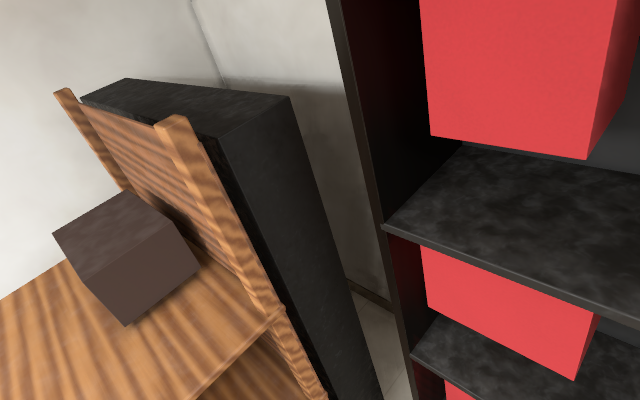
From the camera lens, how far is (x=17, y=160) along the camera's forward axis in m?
1.739

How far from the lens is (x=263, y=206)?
1059 millimetres

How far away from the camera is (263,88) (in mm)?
2092

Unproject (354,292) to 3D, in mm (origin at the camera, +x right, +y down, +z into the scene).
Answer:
(267, 716, 2818)

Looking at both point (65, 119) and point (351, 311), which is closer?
point (351, 311)

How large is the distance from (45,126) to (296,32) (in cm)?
130.4

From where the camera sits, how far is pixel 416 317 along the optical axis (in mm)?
1008

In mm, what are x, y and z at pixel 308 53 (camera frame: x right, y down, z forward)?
(-53, -673, 1674)

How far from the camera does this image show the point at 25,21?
5.348ft

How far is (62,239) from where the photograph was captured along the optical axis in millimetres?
1023

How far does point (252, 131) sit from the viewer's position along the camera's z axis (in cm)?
96.5

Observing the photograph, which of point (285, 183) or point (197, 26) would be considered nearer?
point (285, 183)

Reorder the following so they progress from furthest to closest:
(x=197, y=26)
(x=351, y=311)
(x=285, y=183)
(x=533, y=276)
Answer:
(x=197, y=26) → (x=351, y=311) → (x=285, y=183) → (x=533, y=276)

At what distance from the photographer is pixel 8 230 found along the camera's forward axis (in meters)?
1.785

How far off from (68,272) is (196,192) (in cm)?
89.1

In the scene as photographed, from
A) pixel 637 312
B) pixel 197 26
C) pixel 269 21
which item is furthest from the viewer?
pixel 197 26

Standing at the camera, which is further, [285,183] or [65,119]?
[65,119]

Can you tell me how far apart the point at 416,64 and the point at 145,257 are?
0.784m

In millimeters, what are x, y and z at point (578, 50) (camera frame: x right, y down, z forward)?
(285, -165, 402)

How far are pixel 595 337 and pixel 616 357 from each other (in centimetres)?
6.0

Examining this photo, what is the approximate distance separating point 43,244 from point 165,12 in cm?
140.6

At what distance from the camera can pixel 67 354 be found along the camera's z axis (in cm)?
93.8

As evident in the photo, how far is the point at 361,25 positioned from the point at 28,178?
1.938 m
